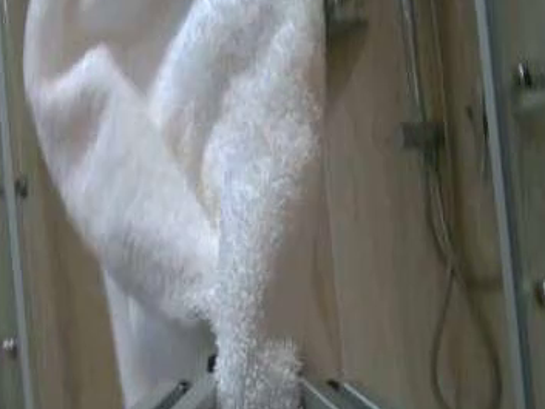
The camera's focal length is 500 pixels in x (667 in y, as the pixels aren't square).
Prompt: Tell me how far into the scene the towel seen at [190, 88] sits, measured from the camera. (Unit: centimeters) No need to be exact.
Response: Approximately 20 centimetres.

Prompt: Tell me how far into the scene the surface at [408, 371] sits, measured from the camera. (Unit: centimeters) No need to be exact.
Response: Approximately 111 centimetres.

Prompt: Tell me how far into the scene the surface at [366, 37] sits, measured from the camera. (Unit: centimeters) No need to be exact.
Response: Approximately 116 centimetres.

Prompt: Tell me how far into the scene the surface at [374, 372] sits, measured from the camera. (Unit: centimeters) No need to be exact.
Response: Approximately 119 centimetres.

Prompt: Tell me how far into the scene the surface at [377, 3] sits, measured from the camera. (Unit: centimeters) No need to be exact.
Response: Approximately 112 centimetres.

